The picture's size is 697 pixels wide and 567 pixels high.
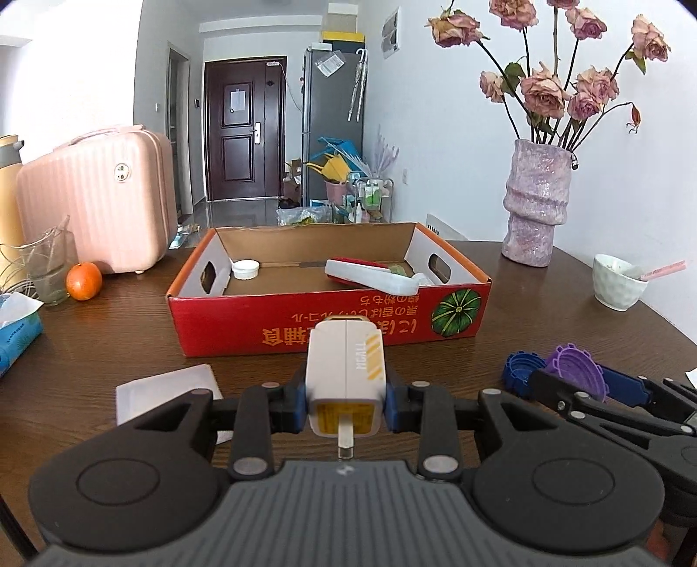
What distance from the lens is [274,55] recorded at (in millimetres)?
3617

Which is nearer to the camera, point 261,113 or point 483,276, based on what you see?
point 483,276

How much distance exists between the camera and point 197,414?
0.079 meters

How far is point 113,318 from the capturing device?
35.7 cm

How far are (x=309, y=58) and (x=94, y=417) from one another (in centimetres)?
313.4

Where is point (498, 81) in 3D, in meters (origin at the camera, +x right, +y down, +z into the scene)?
(0.291, -0.400, 0.480)

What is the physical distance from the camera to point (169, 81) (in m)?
2.639

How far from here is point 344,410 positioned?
0.386 feet

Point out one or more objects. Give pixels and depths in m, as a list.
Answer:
- cardboard box [290, 309]: 0.295 m
- charger [346, 375]: 0.124 m

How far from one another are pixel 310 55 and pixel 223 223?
6.677 ft

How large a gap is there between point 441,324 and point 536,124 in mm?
418

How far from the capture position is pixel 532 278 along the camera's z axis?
52.2cm

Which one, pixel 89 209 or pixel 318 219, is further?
pixel 318 219

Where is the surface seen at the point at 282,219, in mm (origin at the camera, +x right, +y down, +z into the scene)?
(-559, -623, 2781)

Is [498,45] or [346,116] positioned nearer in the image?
[498,45]

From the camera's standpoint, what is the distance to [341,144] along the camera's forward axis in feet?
8.446

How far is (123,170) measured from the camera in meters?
0.384

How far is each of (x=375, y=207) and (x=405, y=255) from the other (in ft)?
4.968
